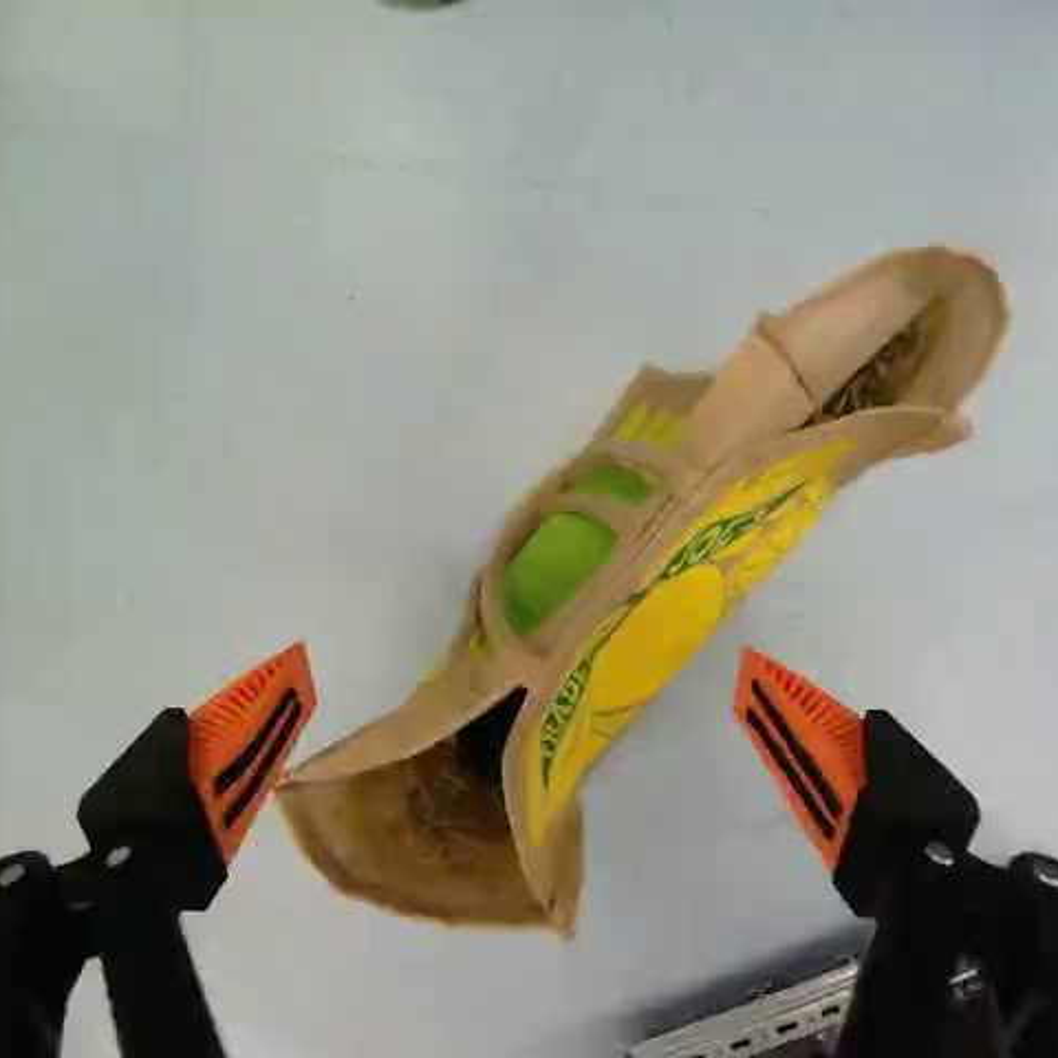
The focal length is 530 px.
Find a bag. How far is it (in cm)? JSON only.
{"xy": [439, 814], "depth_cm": 41.3}
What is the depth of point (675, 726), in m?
0.584
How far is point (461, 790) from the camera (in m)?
0.468
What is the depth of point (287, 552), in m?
0.626
